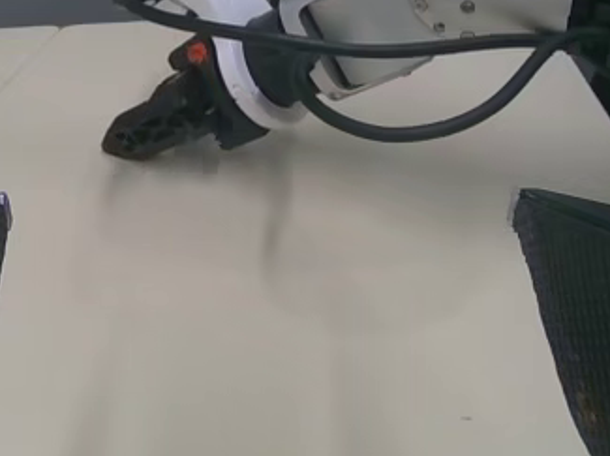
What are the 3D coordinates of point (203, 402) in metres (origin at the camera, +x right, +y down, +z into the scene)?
(-0.037, 0.063, 0.272)

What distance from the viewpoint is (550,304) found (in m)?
0.101

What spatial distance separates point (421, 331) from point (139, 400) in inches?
4.34

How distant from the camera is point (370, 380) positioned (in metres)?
0.279

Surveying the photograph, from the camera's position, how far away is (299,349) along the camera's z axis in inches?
11.56

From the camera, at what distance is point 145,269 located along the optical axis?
34.3cm

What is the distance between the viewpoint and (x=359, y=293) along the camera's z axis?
320 millimetres

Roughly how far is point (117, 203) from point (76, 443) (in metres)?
0.163

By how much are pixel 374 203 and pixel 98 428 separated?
0.577 feet

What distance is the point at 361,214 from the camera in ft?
1.207

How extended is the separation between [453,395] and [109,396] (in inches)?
4.85

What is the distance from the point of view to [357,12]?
31.9 centimetres

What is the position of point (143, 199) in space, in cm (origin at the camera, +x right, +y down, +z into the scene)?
(-8.7, -1.5, 39.6)

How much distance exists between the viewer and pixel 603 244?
0.281 ft

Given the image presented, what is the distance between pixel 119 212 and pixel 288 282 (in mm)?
111

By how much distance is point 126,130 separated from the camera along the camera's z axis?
1.349 feet

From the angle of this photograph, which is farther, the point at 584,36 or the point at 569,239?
the point at 584,36

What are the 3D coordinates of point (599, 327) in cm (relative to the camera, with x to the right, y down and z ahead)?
(3.3, 1.1, 8.9)
